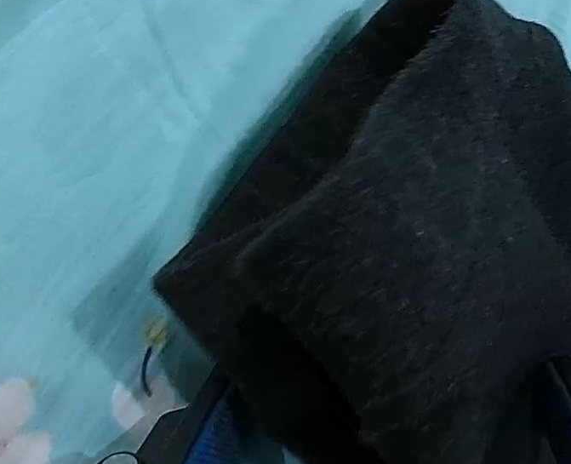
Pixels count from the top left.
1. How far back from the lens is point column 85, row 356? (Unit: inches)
Roughly 4.2 in.
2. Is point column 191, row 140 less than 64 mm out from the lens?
no
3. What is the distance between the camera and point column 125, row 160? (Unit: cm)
It's about 12.2 cm away.
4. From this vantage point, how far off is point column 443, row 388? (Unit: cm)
9.0 cm from the camera.
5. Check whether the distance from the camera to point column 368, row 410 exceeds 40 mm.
yes
